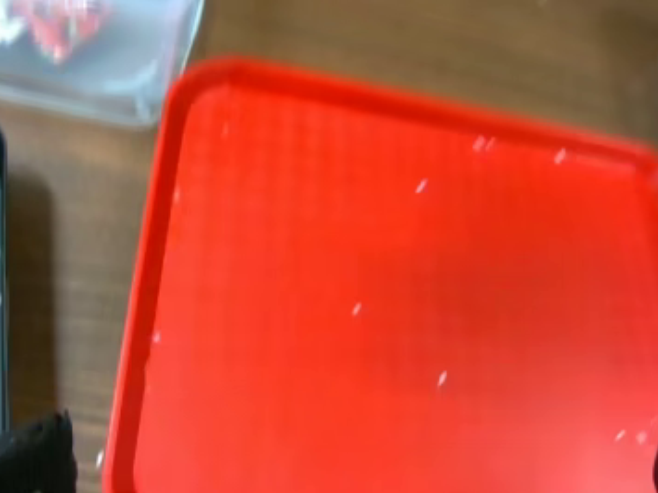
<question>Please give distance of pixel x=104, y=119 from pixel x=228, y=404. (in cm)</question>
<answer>18.8 centimeters</answer>
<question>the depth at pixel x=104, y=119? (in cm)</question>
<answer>37.4 centimeters</answer>
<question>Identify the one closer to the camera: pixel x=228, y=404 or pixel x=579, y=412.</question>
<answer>pixel x=228, y=404</answer>
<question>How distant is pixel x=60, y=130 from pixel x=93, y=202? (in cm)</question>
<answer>5.1 centimeters</answer>
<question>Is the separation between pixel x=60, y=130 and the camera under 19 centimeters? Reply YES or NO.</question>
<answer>NO</answer>
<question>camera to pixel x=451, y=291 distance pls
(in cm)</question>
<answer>38.9 centimeters</answer>
